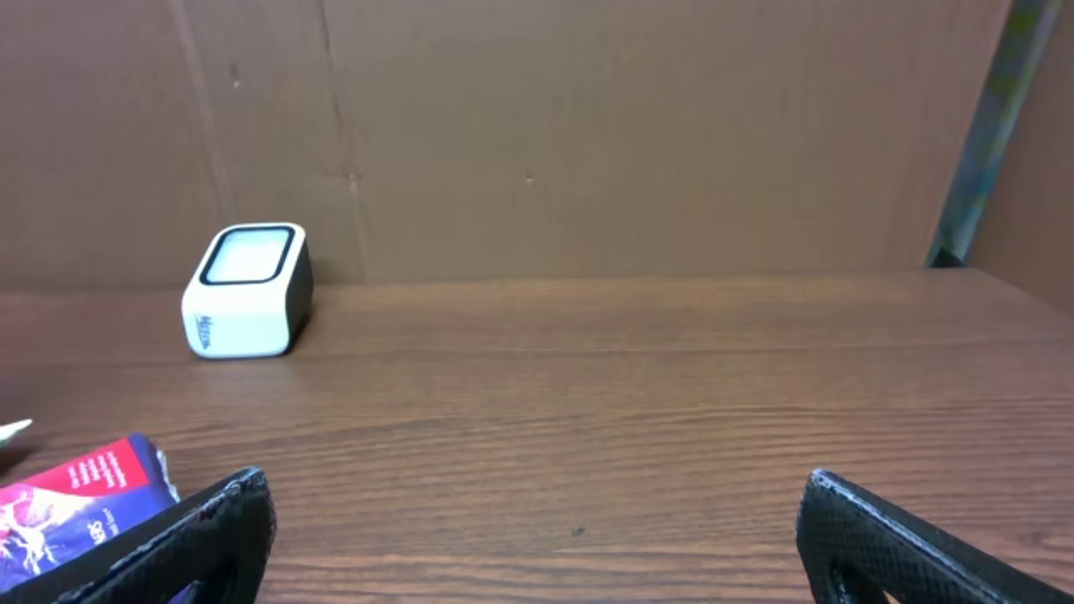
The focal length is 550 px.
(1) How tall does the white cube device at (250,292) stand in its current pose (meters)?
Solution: About 0.087 m
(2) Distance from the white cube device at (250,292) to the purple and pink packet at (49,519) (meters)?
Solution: About 0.249 m
